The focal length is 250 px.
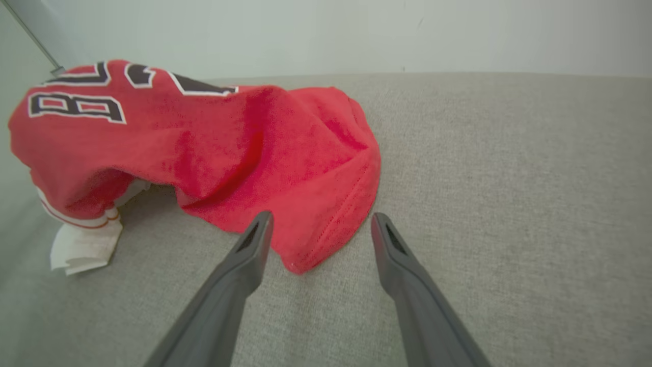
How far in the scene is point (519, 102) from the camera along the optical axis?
22.6 cm

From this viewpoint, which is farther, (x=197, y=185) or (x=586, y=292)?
(x=197, y=185)

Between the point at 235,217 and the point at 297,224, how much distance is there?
2.31 inches

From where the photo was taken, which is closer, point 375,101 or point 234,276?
point 234,276

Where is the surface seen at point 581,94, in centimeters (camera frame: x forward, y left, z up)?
(22.6, -24.6, 8.5)

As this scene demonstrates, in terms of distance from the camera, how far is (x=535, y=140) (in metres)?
0.185

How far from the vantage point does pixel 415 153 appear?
0.635 ft

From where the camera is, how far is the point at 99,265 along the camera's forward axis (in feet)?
0.583

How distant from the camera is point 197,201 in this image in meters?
0.186

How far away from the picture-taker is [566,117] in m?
0.200

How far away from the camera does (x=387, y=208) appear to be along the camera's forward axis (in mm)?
163

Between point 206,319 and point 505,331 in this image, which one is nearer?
point 206,319

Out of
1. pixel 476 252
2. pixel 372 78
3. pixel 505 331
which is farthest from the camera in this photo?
pixel 372 78

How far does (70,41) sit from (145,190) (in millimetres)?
1095

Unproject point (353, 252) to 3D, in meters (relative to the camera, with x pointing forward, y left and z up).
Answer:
(0.148, -0.018, -0.041)

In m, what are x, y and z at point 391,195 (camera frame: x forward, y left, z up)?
(0.169, -0.046, -0.008)

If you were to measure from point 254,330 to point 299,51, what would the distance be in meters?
0.622

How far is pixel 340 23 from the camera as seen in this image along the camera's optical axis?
53.4cm

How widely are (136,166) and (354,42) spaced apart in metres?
0.534

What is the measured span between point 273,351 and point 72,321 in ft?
0.472

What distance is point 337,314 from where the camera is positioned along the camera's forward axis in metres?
0.128

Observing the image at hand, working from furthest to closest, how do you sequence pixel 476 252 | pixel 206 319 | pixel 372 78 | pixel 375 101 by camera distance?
pixel 372 78, pixel 375 101, pixel 476 252, pixel 206 319

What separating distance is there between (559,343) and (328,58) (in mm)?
624
